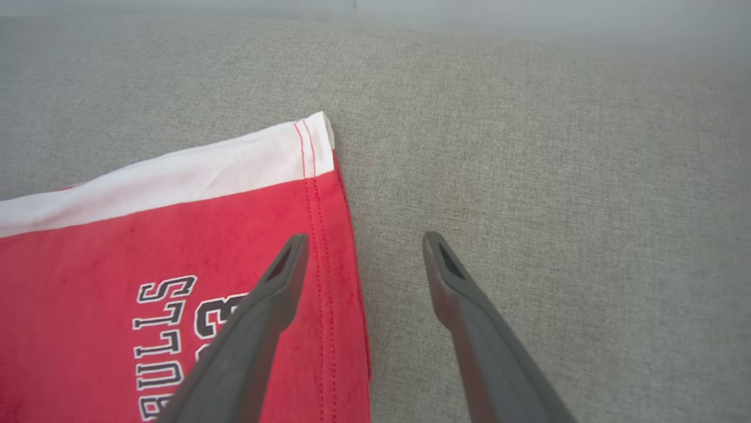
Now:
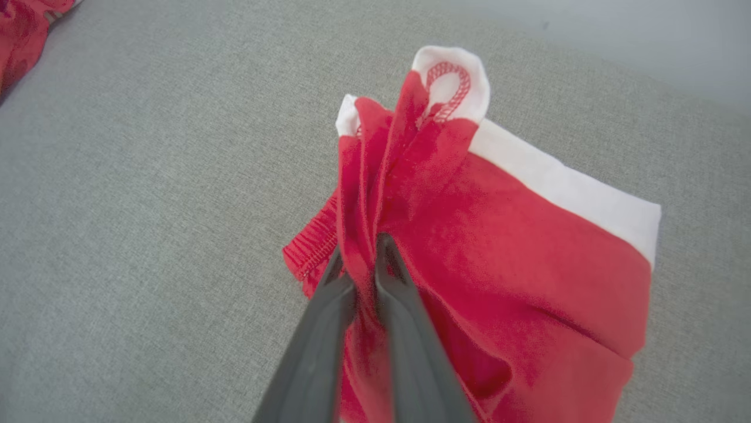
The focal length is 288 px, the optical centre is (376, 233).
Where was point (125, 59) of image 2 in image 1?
out of view
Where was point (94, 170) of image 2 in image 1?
out of view
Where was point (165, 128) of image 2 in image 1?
out of view
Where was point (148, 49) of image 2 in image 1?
out of view
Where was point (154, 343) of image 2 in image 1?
out of view
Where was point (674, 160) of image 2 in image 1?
[398, 115]
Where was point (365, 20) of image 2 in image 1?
[117, 67]
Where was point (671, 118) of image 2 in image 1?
[398, 73]
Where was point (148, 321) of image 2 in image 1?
out of view
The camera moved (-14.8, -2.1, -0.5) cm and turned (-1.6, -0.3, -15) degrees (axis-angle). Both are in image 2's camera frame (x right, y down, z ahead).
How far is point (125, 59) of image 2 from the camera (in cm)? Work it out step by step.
Match in image 1: out of view, so can't triangulate
Estimated depth ≈ 22.2 cm
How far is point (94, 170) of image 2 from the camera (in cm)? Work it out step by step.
Match in image 1: out of view, so can't triangulate
Estimated depth ≈ 19.8 cm
